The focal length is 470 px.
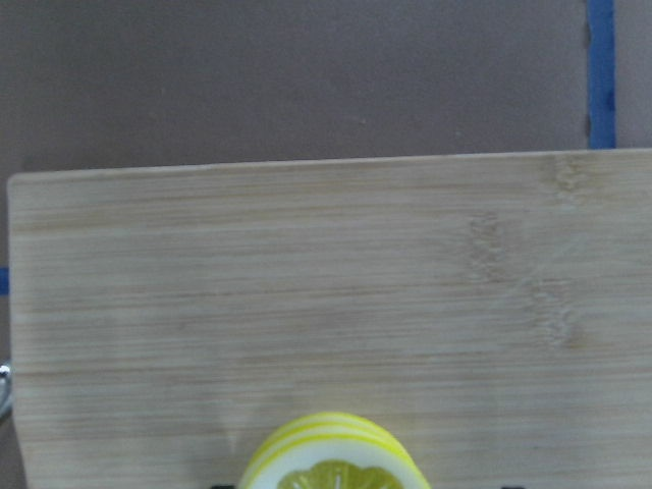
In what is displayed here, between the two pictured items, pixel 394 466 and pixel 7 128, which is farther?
pixel 7 128

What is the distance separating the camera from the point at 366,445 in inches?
5.33

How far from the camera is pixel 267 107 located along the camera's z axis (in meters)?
0.172

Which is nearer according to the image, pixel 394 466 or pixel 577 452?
pixel 394 466

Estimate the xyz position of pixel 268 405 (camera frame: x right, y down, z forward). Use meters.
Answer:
(-0.019, 0.054, 0.155)

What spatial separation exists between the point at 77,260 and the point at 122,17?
0.295ft

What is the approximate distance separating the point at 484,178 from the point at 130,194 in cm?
11.7

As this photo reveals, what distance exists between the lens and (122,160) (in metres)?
0.171

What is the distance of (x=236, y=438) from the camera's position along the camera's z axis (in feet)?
0.508

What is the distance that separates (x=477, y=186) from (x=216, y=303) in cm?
9.5

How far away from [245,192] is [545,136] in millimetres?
110

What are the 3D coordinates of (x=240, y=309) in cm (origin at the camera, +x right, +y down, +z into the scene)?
(-2.8, 2.2, 15.5)

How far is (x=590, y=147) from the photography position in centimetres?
17.2

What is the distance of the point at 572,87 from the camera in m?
0.172

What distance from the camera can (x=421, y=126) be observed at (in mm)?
172

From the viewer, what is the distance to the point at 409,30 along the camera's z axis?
0.565 ft

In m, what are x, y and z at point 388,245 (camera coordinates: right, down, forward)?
(0.020, 0.001, 0.156)

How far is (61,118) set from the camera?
6.75 inches

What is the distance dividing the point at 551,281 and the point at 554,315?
1.1cm

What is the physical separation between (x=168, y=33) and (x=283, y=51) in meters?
0.043
